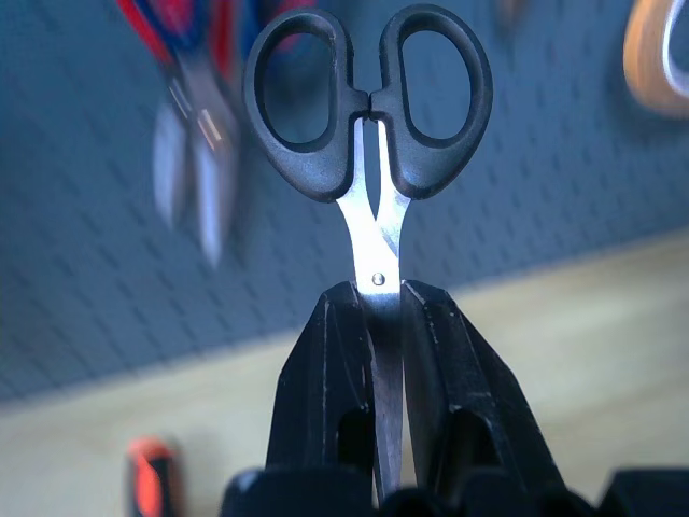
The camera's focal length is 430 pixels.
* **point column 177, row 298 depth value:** 27 centimeters
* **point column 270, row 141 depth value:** 10 centimeters
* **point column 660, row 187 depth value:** 33 centimeters
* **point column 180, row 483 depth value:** 24 centimeters
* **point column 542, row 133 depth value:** 27 centimeters
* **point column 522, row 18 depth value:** 22 centimeters
